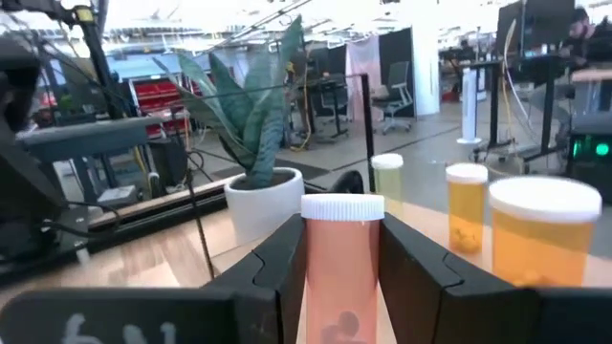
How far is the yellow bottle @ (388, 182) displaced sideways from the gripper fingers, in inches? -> Close to 2.3 in to the right.
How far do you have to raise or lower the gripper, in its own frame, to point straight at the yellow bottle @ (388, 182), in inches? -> It's 1.9 in down.
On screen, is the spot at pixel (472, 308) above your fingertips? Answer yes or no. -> No.
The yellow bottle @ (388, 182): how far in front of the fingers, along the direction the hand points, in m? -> Approximately 0.158 m.
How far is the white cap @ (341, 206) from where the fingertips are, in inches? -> My estimate: 0.6 in.
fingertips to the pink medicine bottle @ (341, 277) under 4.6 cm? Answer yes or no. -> Yes.
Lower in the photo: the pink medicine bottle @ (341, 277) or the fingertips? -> In the photo, the pink medicine bottle @ (341, 277) appears lower than the fingertips.
